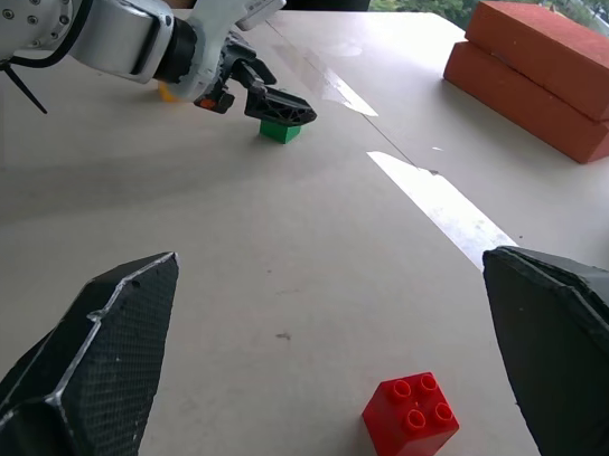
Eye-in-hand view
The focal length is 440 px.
is the surface at x=282, y=370 behind the surface at x=405, y=93 depth-wise
Write 1 for yes and 0 for no.
Answer:
0
Which is the far one, the surface at x=184, y=227 or the surface at x=352, y=357? Reply in plain English.
Answer:
The surface at x=184, y=227 is more distant.
Which one is less deep in the scene, the surface at x=393, y=46 or the surface at x=357, y=0? Reply in plain English.
Answer:
The surface at x=393, y=46.
What's the distance between the surface at x=184, y=227 and the surface at x=352, y=357? Reply in plain English.
Answer:
About 6.0 inches.
Work out how far the surface at x=62, y=326 is from the camera's viewpoint. Reply in plain English.
Answer:
About 2.6 inches.
